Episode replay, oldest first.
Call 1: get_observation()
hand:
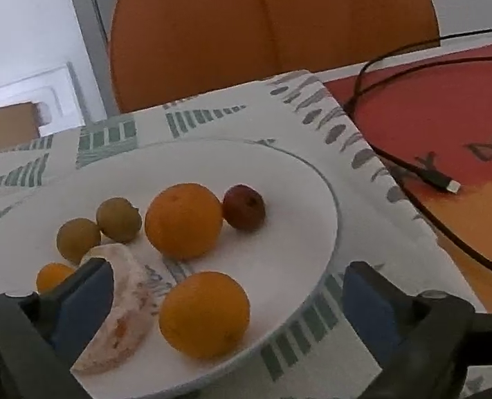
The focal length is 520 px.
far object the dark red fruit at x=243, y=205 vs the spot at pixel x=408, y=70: spot at pixel x=408, y=70
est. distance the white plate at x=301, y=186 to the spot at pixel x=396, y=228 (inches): 2.2
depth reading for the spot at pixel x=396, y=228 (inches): 10.4
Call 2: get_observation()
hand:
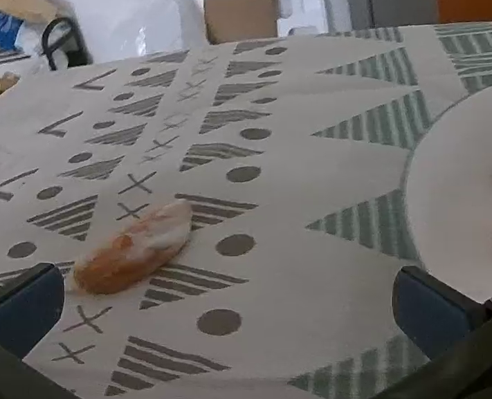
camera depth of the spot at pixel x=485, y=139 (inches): 9.2
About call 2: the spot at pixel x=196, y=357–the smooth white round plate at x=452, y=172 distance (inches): 5.4
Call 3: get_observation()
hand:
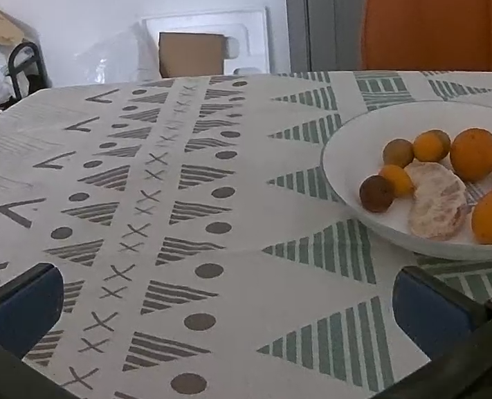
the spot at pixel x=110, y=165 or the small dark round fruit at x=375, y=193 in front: small dark round fruit at x=375, y=193
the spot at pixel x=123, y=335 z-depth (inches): 12.1
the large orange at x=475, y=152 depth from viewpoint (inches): 15.0
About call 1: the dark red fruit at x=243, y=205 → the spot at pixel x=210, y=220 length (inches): 0.9
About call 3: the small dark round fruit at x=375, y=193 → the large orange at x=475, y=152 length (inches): 3.6
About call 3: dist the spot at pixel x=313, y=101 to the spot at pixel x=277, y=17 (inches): 53.0
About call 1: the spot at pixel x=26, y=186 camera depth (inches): 16.4
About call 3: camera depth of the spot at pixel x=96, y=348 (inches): 11.7
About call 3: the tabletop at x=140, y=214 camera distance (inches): 16.3
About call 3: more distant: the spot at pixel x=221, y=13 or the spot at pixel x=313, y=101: spot at pixel x=221, y=13
